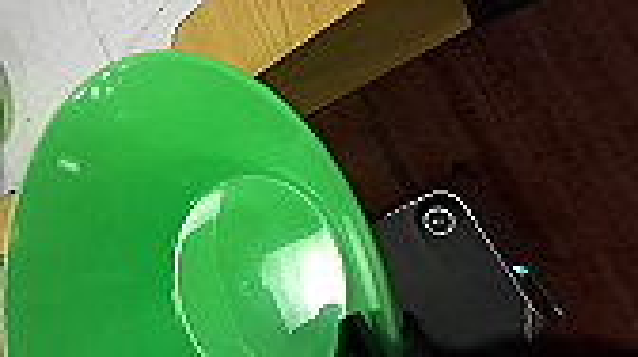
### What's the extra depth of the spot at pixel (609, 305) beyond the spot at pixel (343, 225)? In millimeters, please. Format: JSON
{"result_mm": 683}

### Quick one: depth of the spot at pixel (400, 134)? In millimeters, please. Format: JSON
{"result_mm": 947}

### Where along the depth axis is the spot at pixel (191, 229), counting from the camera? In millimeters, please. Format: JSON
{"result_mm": 189}

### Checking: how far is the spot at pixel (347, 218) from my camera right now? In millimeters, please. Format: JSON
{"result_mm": 99}

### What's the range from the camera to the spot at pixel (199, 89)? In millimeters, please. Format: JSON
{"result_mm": 131}

